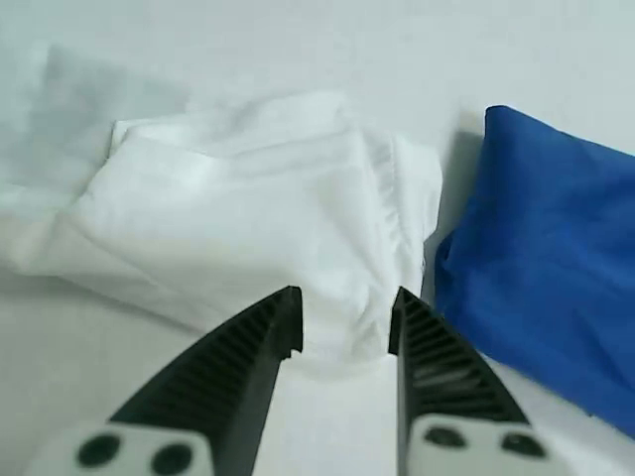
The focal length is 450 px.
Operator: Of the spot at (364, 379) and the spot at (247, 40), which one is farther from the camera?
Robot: spot at (247, 40)
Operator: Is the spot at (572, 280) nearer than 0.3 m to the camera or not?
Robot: yes
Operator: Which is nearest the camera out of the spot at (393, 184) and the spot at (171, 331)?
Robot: spot at (171, 331)
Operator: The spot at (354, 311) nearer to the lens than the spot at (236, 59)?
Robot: yes
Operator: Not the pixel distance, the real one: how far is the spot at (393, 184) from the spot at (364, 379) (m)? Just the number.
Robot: 0.094
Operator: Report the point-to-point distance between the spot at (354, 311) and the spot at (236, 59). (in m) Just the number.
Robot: 0.146
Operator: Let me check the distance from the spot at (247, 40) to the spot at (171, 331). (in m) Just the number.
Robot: 0.158
